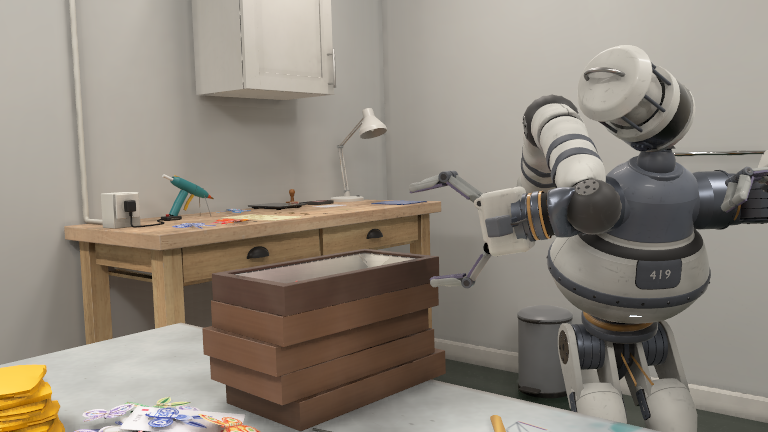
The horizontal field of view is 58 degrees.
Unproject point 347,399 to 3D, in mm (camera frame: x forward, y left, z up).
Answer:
(1043, 55, -275)

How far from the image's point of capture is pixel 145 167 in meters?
2.778

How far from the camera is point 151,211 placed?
9.203 ft

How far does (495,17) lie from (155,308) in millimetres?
2147

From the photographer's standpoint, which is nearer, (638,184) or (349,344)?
(349,344)

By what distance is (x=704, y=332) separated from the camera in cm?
290.7

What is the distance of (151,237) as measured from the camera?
216.5 cm

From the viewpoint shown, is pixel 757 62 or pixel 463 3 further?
pixel 463 3

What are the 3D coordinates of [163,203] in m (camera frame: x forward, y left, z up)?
(2.846, 0.901, 0.051)

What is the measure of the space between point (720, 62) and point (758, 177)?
1959 mm

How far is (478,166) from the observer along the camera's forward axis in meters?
3.544

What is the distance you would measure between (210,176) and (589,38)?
1787mm

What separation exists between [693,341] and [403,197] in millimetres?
1645

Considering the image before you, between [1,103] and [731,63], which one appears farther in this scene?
[731,63]

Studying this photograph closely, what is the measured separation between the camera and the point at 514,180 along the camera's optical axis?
3418mm

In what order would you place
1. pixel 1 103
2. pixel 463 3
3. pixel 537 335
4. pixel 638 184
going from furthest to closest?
pixel 463 3
pixel 537 335
pixel 1 103
pixel 638 184

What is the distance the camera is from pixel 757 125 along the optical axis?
8.909 feet

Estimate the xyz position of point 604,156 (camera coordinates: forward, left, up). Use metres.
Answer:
(3.118, -0.988, 0.266)

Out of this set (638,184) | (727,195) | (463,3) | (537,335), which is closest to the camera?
(727,195)

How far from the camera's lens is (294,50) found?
2935 mm

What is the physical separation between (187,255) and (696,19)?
2.193 meters

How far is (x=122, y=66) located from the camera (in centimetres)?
268.8

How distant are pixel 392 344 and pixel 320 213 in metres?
1.687
